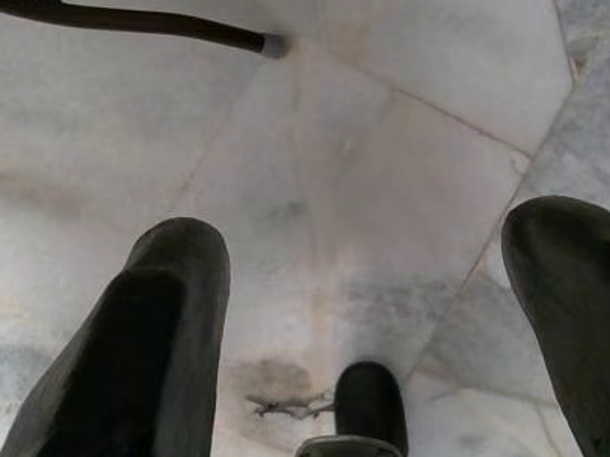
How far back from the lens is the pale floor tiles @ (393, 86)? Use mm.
662 mm from the camera.
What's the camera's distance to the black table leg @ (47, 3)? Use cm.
Around 56 cm.
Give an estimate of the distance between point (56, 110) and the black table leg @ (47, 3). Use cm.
Just about 17 cm.
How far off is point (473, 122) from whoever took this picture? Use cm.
Around 65 cm.
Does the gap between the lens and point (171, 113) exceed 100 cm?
No
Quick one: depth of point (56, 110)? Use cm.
About 70 cm.
